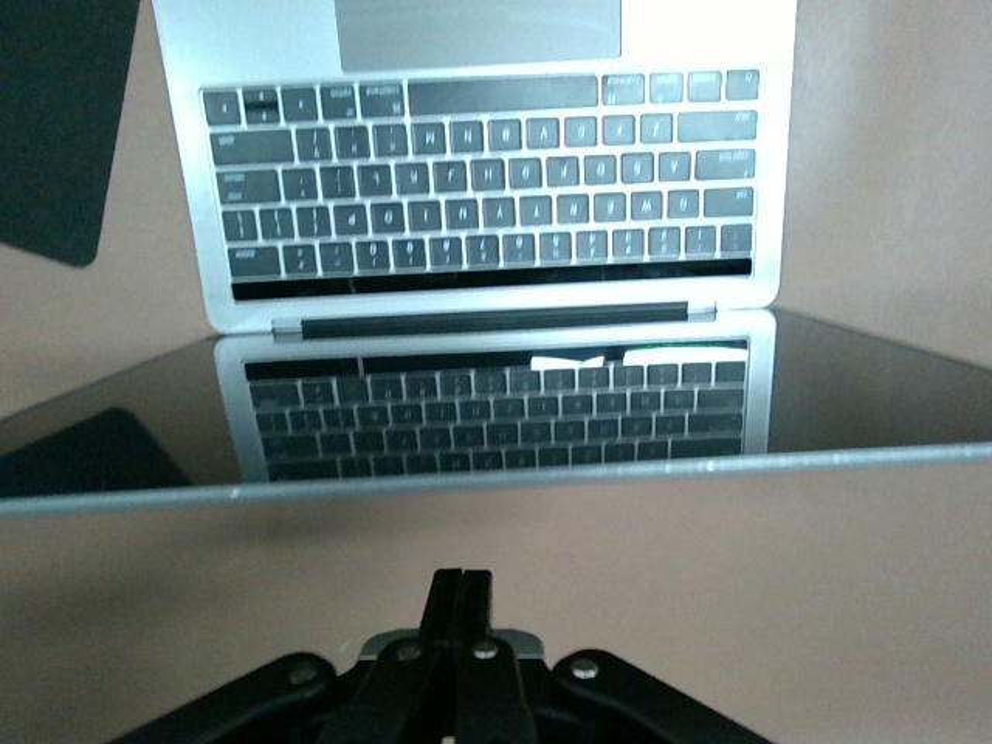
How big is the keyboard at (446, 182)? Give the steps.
Physical size ≈ 27.2 cm
Opposite edges: (217, 191), (755, 172)
Size in the image = √((755 − 217)² + (191 − 172)²) = 538 px
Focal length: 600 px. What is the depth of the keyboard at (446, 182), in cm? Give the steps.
Distance = focal length × physical size / size in the image = 600 × 27.2 / 538 = 30.3 cm
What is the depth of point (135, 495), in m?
0.166
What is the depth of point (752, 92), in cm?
29.4
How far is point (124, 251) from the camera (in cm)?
31.3
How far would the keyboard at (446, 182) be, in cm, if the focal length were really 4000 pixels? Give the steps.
Distance = focal length × physical size / size in the image = 4000 × 27.2 / 538 = 202.2 cm
